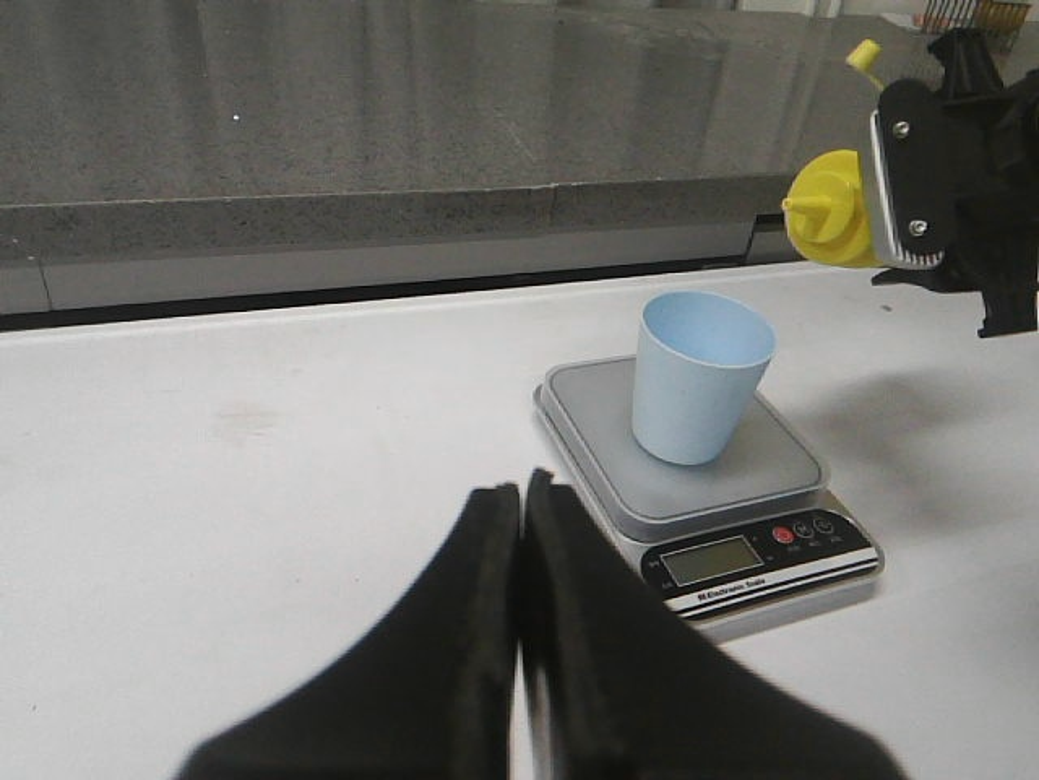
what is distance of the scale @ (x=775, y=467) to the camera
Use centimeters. Somewhere near 47.8 centimeters.
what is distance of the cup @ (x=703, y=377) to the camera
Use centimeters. Somewhere near 41.6 centimeters.
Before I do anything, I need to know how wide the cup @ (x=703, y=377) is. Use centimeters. About 6.5 centimeters.
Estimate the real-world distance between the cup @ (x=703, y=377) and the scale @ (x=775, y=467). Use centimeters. The distance is about 10.1 centimeters.
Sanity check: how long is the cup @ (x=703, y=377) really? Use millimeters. 101 millimeters or so.
